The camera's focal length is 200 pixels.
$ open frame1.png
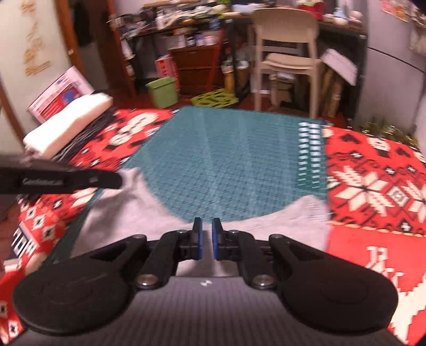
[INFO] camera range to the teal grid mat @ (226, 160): 27.4 cm.
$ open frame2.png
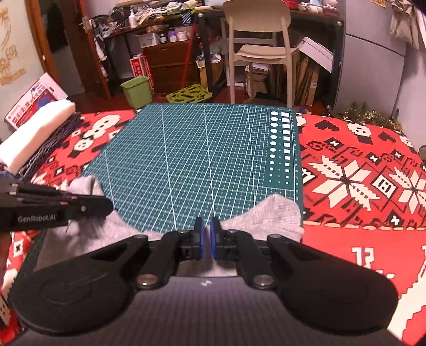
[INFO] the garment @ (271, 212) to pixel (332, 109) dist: 139.1 cm.
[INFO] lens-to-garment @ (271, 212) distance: 15.6 cm.
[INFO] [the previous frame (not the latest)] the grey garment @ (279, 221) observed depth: 17.1 cm.
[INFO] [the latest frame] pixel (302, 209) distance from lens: 17.6 cm.
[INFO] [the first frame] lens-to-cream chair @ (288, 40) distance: 76.5 cm.
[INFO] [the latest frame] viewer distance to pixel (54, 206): 11.5 cm.
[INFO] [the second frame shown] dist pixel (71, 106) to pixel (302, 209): 48.3 cm.
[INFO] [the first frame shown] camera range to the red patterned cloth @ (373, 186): 19.6 cm.
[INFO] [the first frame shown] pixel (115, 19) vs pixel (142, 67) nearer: Pixel (115, 19).
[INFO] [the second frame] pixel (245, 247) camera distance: 7.6 cm.
